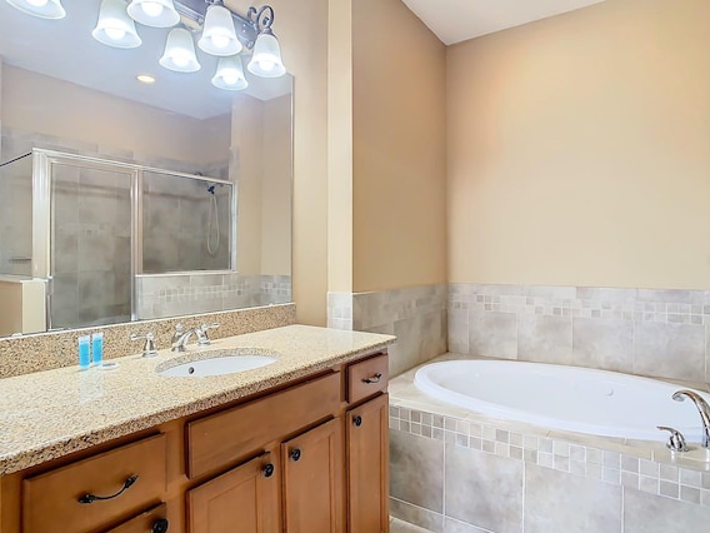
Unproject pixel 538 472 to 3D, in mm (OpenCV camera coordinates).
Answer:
(725, 814, 1708)

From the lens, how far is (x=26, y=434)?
30.4 inches

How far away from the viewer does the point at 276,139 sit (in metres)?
2.13

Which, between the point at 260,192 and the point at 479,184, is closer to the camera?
the point at 260,192

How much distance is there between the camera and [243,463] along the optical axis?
1135 mm

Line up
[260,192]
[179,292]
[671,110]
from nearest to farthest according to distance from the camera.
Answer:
[179,292] < [260,192] < [671,110]

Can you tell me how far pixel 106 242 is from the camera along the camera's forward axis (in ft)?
4.80

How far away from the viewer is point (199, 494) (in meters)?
1.01

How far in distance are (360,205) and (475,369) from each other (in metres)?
1.31

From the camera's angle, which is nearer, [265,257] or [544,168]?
[265,257]

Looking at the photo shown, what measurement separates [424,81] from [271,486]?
2571 mm

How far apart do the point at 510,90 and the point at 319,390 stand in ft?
8.21

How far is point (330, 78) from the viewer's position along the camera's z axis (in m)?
2.23

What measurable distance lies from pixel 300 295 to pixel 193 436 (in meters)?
1.23

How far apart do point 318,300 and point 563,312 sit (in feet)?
5.31

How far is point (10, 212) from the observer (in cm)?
121

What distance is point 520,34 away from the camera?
2862mm

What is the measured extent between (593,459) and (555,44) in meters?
2.48

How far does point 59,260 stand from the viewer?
1.34 metres

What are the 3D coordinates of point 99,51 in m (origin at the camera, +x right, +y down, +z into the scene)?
(-0.86, -0.72, 1.42)

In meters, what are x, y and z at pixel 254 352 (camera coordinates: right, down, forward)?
(-0.37, 0.31, 1.58)

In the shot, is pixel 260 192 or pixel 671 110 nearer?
pixel 260 192

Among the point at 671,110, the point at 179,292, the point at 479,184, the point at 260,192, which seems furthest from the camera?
the point at 479,184
